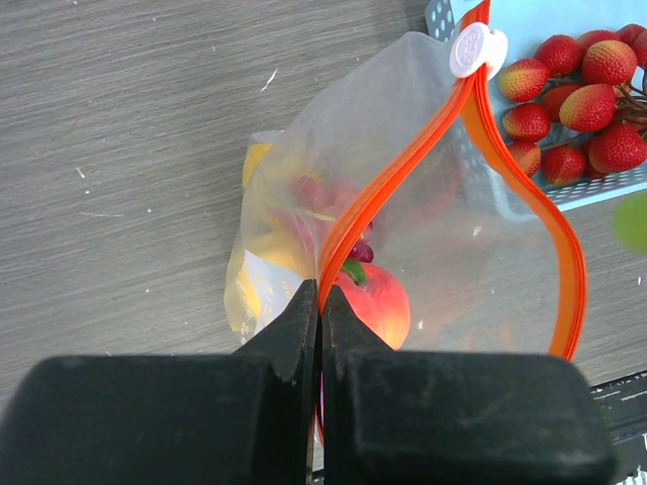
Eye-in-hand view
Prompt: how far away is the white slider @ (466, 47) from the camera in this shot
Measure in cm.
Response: about 11.8 cm

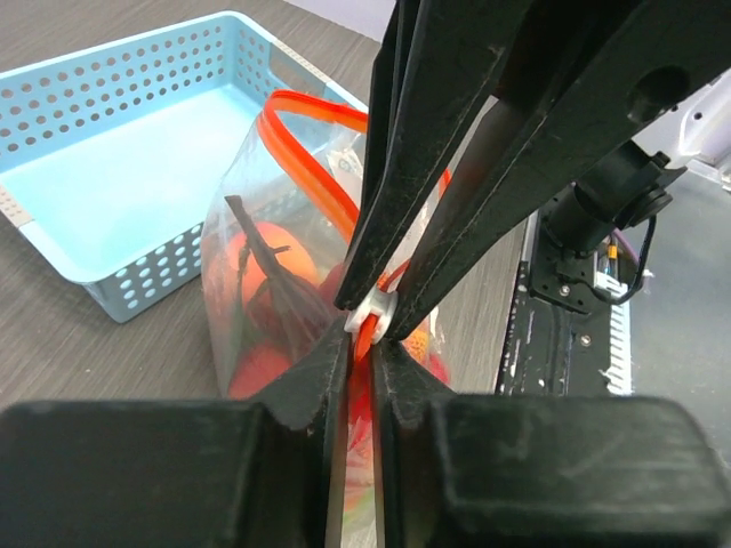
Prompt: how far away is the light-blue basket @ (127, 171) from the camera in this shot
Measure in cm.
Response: about 42.4 cm

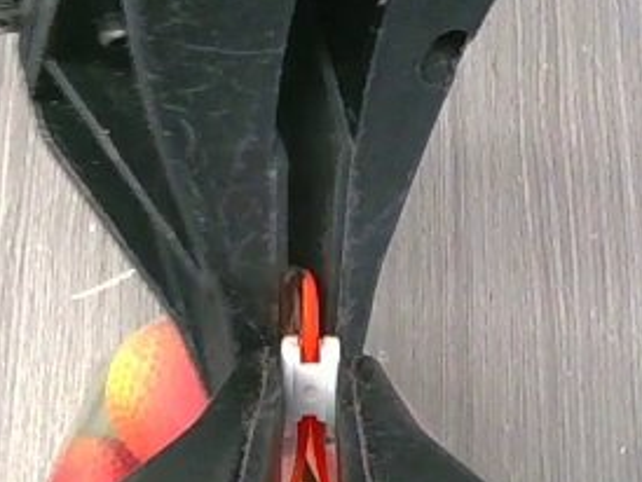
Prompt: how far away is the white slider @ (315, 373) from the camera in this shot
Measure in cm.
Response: about 14.3 cm

